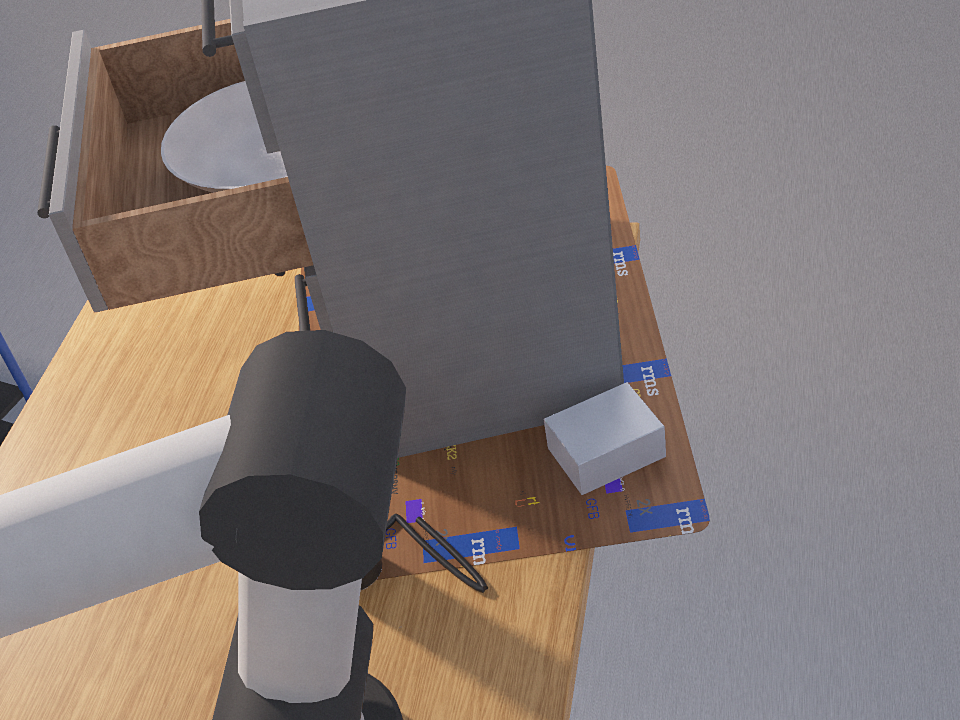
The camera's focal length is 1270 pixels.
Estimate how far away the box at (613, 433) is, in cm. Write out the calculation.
Real size ≈ 10.0 cm
Opposite edges: (556, 459), (654, 415)
Apparent size = √((654 − 556)² + (459 − 415)²) = 107 px
Distance from the camera = focal length × real size / apparent size = 1270 × 10.0 / 107 = 118.7 cm
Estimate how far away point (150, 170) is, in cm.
122.7
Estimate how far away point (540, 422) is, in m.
1.25
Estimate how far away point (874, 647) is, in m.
1.99
